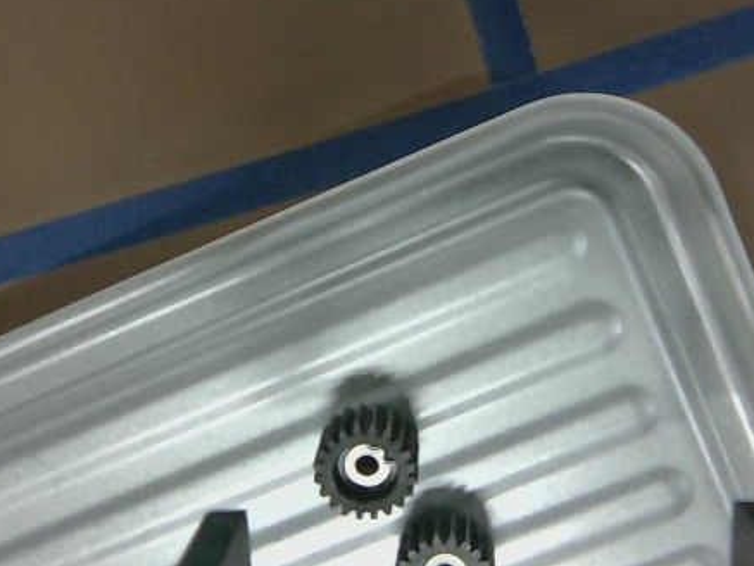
Prompt: how much left or right till im lined up with the ribbed metal tray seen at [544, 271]
Reply in plain English.
Response: 1.3 cm to the right to line up with the ribbed metal tray.

Prompt: in gripper frame, up/down to the ribbed metal tray? Tell me briefly.
Response: Estimate: 4.9 cm up.

Prompt: What's the approach-axis offset to the ribbed metal tray from the fingertips? Tell me briefly.
Response: 1.4 cm in the pointing direction.

